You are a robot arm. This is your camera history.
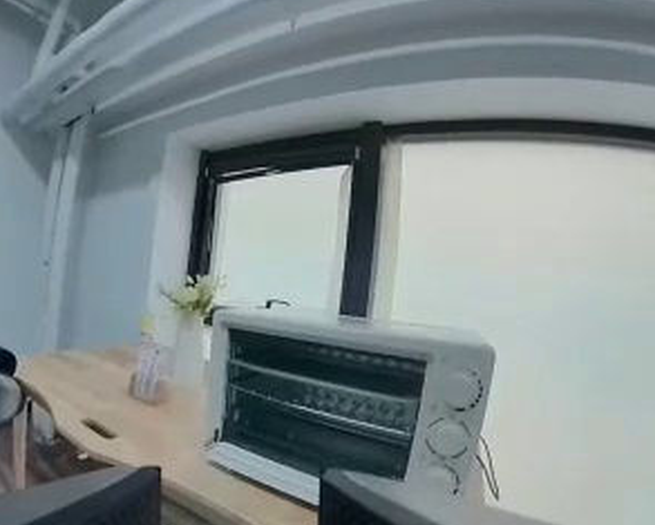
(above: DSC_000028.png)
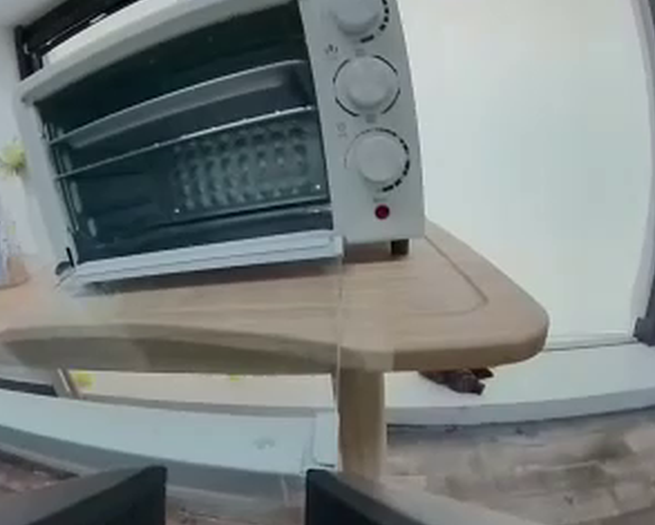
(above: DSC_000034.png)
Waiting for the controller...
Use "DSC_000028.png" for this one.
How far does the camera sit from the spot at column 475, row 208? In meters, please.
1.3 m
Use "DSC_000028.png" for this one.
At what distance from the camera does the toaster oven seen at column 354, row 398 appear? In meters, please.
0.5 m
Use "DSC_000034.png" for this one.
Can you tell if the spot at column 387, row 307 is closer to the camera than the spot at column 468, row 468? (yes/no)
Yes
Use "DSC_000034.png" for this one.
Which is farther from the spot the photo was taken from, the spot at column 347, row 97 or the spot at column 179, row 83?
The spot at column 179, row 83
